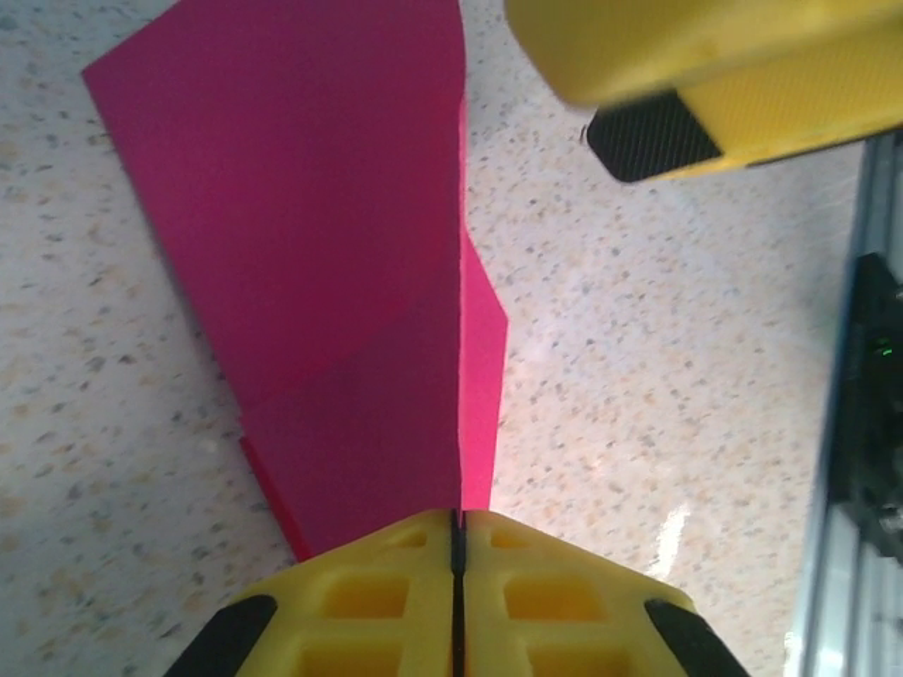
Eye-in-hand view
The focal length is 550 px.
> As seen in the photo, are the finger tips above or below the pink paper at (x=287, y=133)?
The finger tips appear below the pink paper at (x=287, y=133) in the photo.
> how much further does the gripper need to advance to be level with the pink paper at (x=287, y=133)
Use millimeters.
92 mm along the approach axis.
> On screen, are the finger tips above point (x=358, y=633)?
Yes.
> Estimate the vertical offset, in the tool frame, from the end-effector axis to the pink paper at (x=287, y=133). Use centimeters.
You'd move 5.5 cm up.
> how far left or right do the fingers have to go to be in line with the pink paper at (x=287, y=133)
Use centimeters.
4.8 cm to the left, roughly.
